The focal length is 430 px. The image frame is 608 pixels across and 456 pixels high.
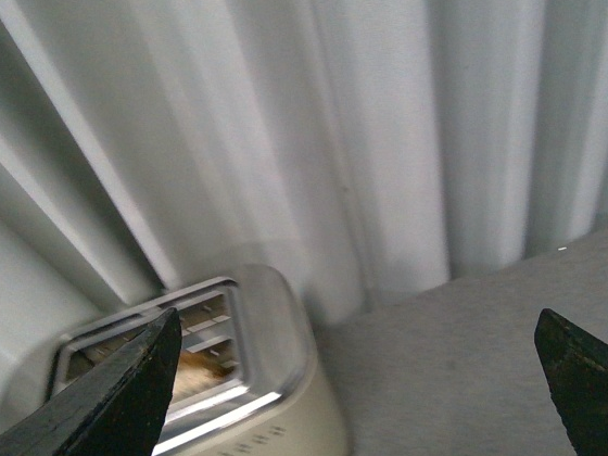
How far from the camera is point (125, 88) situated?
0.38m

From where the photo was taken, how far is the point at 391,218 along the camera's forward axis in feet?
1.66

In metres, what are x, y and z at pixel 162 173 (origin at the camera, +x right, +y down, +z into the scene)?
(-0.140, -0.054, 0.429)

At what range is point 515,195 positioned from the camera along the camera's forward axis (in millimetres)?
502

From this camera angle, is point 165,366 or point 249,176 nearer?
point 165,366

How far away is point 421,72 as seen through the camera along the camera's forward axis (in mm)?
378

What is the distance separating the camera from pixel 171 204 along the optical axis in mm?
446

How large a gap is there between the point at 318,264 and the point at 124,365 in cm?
43.5

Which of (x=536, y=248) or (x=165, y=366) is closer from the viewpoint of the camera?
(x=165, y=366)

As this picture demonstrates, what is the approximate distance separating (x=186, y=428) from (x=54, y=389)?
130 millimetres

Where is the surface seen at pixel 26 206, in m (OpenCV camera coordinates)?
(-0.255, -0.020, 0.400)

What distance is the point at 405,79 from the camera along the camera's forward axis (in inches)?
15.23

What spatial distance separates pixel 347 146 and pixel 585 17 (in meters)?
0.27

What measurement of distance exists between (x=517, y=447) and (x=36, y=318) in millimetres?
476

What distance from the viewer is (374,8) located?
0.36 meters

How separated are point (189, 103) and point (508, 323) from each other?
0.43m

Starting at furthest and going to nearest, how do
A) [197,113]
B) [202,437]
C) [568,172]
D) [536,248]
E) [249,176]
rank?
1. [536,248]
2. [568,172]
3. [249,176]
4. [197,113]
5. [202,437]

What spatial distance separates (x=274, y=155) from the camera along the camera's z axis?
16.29 inches

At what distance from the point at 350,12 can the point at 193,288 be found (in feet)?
0.93

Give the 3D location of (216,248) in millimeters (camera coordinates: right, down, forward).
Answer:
(-101, 23, 502)

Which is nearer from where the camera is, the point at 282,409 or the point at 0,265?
the point at 282,409

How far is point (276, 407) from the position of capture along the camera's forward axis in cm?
29.8

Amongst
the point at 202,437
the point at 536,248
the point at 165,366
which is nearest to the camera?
the point at 165,366
